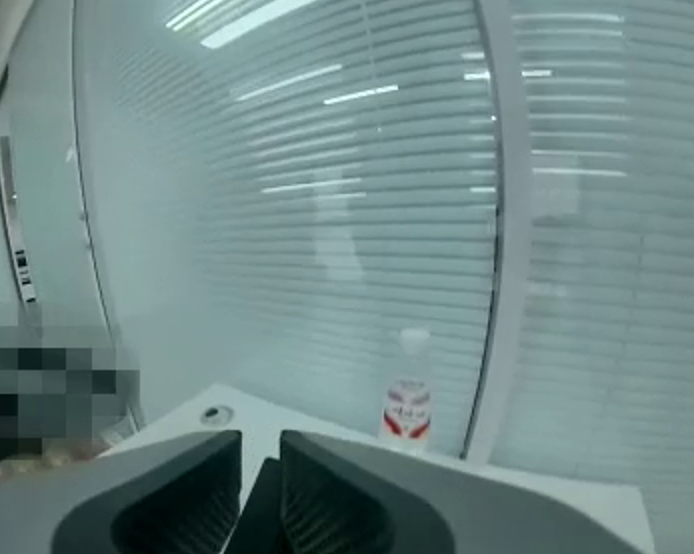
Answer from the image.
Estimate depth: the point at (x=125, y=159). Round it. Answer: 60cm
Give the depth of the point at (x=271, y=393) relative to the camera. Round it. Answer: 60cm
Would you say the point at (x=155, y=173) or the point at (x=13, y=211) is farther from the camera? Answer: the point at (x=13, y=211)
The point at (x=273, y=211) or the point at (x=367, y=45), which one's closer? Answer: the point at (x=367, y=45)
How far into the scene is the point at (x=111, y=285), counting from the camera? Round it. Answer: 76cm
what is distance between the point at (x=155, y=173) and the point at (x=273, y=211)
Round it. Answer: 34cm
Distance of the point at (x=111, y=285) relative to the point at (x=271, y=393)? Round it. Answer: 64cm
